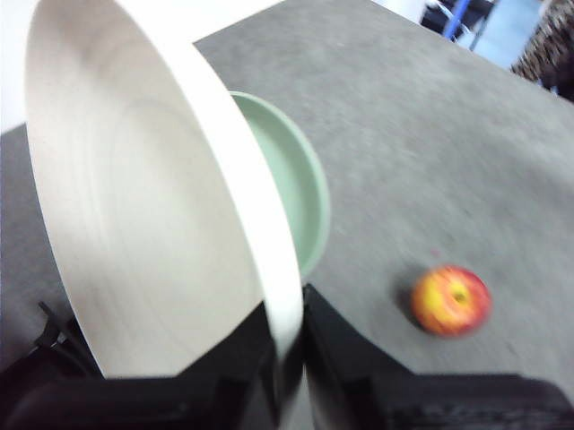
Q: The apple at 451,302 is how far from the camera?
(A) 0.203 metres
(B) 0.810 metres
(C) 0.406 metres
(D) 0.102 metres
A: (C)
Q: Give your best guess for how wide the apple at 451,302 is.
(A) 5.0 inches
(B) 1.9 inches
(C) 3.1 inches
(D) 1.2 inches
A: (C)
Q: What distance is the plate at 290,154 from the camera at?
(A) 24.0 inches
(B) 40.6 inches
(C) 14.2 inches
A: (C)
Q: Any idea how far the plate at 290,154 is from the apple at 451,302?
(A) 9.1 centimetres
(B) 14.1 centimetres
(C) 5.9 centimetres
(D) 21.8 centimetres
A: (D)
